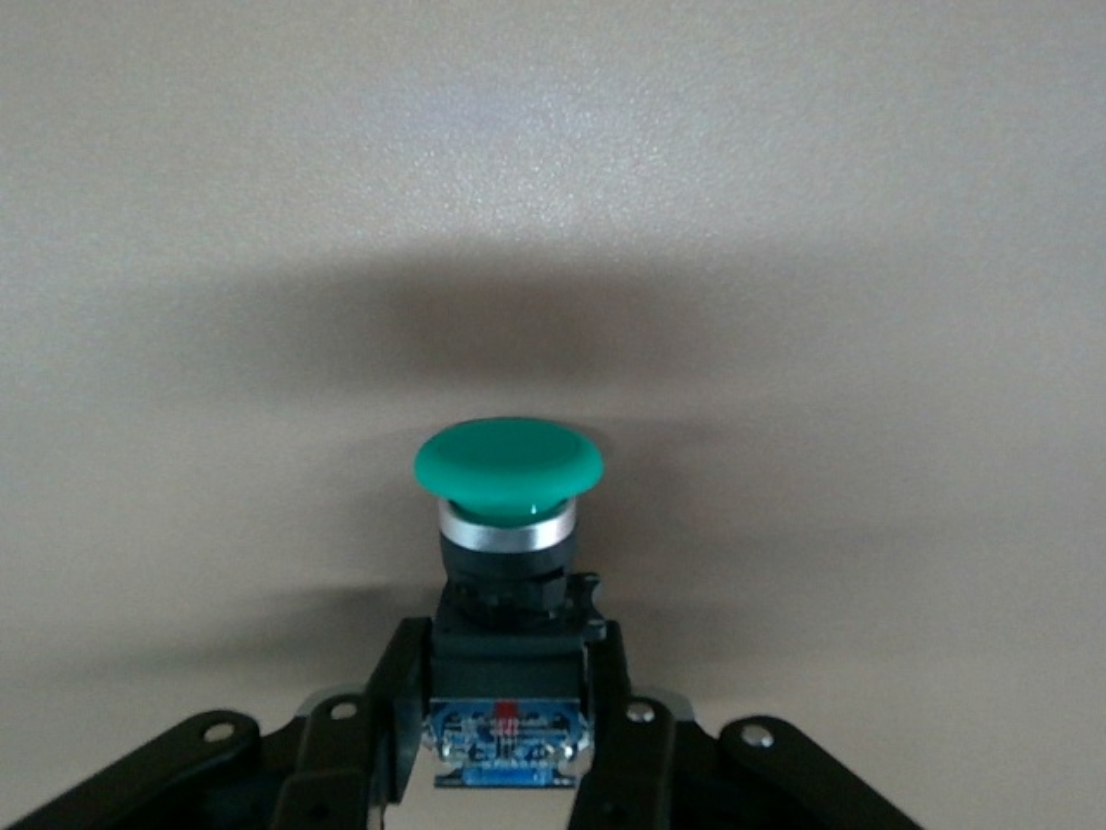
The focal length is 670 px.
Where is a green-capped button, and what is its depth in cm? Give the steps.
Location: (508, 471)
Edges: (415, 472), (600, 472)
Apparent span = 600 - 415 = 185 px
True span ~ 3.9 cm
Depth = focal length * true span / apparent span = 670 * 3.9 / 185 = 14.1 cm
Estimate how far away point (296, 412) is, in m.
0.16
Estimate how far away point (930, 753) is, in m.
0.18
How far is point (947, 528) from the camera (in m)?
0.16
